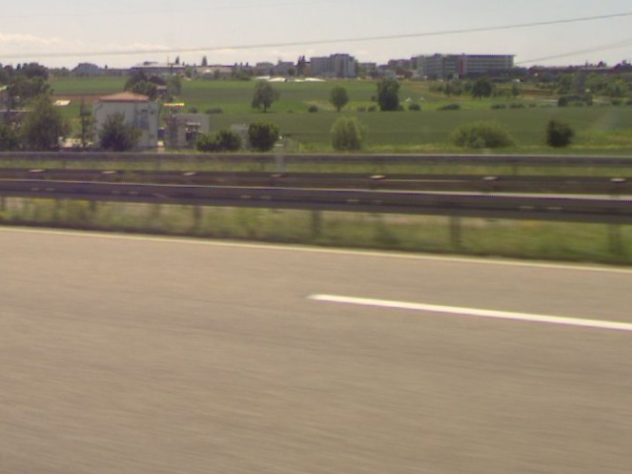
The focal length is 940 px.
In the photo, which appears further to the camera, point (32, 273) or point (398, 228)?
point (398, 228)

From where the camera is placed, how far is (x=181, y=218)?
51.6 ft

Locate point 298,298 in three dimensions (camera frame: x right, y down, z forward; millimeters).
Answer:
(-201, 563, 9253)

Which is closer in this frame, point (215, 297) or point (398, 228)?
point (215, 297)

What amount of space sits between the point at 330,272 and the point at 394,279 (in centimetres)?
78

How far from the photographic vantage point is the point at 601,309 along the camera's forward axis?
9526 mm

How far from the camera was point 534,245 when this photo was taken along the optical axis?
539 inches

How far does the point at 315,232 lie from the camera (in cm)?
1449

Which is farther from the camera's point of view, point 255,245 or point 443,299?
point 255,245

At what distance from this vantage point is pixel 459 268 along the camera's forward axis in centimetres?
1198

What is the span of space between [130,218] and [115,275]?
539 centimetres

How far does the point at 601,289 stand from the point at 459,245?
3352mm

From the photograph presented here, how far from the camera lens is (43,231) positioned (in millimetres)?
14909

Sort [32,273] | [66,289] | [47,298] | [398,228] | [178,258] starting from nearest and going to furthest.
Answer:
[47,298], [66,289], [32,273], [178,258], [398,228]

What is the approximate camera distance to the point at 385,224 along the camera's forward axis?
1546 cm

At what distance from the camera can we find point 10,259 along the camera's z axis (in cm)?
1130

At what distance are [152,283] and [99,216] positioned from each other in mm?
6227

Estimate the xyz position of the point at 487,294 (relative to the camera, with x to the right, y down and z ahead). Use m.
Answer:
(1.63, 0.52, 10.19)

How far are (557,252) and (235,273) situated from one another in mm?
4535

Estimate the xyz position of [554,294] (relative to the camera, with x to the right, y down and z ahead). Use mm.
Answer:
(2263, 508, 10243)

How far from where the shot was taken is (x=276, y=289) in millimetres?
9798

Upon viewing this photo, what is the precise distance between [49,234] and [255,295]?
20.8 feet

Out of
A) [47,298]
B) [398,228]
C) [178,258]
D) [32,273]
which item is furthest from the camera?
[398,228]
